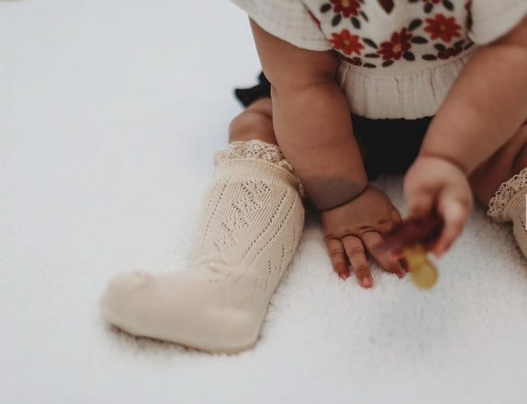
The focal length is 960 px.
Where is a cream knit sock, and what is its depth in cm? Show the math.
Position in the image: (220, 259)
Opposite edges: (161, 338), (288, 165)
Apparent size = sqrt((288 - 161)**2 + (338 - 165)**2) = 215 px
True size ~ 15.4 cm
Distance from the camera = focal length * true size / apparent size = 960 * 15.4 / 215 = 68.8 cm
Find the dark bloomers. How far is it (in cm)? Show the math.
Position in the image: (369, 133)
Opposite edges: (237, 89), (417, 152)
Apparent size = sqrt((417 - 237)**2 + (152 - 89)**2) = 191 px
True size ~ 15.3 cm
Distance from the camera = focal length * true size / apparent size = 960 * 15.3 / 191 = 76.9 cm
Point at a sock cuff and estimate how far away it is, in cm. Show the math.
Position in the image: (257, 155)
Opposite edges: (216, 151), (292, 167)
Apparent size = sqrt((292 - 216)**2 + (167 - 151)**2) = 78 px
True size ~ 6.1 cm
Distance from the camera = focal length * true size / apparent size = 960 * 6.1 / 78 = 75.1 cm
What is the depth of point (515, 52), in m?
0.630
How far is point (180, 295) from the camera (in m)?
0.655
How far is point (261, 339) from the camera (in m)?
0.667
